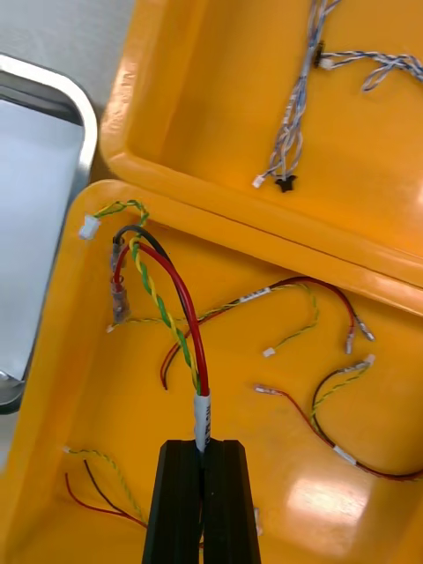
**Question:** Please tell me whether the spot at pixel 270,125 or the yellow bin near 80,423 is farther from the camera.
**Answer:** yellow bin near 80,423

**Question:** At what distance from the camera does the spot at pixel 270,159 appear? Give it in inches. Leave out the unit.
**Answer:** 9.7

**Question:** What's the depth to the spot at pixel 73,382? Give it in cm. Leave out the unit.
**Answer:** 27.2

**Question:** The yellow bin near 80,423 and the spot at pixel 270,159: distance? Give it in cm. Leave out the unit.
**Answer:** 26.5

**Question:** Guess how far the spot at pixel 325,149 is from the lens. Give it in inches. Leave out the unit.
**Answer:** 9.6

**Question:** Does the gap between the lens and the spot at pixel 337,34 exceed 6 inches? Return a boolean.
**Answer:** True

